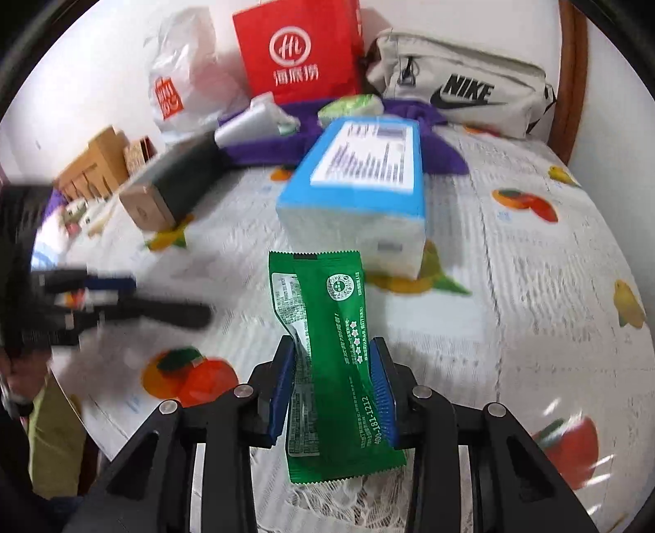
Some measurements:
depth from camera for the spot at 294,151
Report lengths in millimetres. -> The depth is 274 mm.
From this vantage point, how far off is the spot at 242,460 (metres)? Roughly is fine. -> The camera is 0.05 m from the spot at 242,460.
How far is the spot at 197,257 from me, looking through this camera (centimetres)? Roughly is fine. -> Maybe 21 cm.
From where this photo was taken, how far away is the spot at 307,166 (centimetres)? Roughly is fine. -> Estimated at 17 cm.
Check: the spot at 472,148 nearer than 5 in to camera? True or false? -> False
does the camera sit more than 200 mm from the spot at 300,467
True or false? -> False
